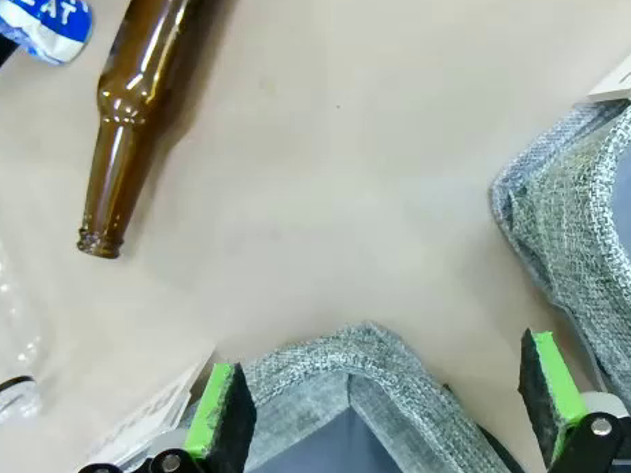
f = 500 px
Taking depth into account, the point at (521, 191) and the point at (350, 383) are 127 mm apart.
The distance between the lens and the point at (521, 191) is 228 mm.
The point at (355, 465) and the point at (209, 328) sit about 110 mm from each other.
